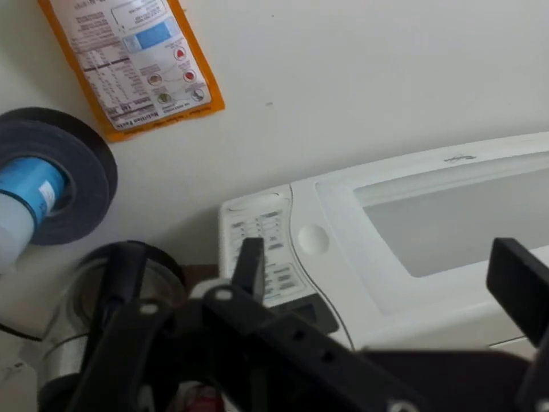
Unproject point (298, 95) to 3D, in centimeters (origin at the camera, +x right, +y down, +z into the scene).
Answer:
(3.0, -13.6, 51.6)

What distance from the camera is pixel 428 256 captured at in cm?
37.5

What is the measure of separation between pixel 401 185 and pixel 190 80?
0.28 m

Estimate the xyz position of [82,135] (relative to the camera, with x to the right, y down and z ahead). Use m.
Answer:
(-0.210, -0.077, 0.473)

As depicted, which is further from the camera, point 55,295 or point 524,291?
point 55,295

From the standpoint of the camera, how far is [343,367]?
0.263ft

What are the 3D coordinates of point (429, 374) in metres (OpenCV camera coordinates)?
(0.033, 0.035, 0.087)

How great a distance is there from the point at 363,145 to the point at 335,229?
17.1 cm

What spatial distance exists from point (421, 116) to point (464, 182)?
115 millimetres

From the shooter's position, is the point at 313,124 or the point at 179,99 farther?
the point at 313,124

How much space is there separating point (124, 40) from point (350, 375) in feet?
1.44

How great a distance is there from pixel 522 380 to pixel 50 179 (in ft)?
1.56

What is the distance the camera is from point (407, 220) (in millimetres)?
436

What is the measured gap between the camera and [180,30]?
1.487 feet

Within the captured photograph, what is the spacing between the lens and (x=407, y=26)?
0.49 m

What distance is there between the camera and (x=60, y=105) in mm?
488

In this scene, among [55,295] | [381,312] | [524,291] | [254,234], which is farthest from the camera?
[55,295]

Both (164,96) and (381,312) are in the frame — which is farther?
(164,96)

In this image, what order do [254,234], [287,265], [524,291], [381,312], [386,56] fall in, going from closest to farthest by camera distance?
1. [524,291]
2. [381,312]
3. [287,265]
4. [254,234]
5. [386,56]

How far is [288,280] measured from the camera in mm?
386

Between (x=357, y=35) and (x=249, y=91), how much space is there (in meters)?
0.14

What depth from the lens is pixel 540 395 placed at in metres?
0.07

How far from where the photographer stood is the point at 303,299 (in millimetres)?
358
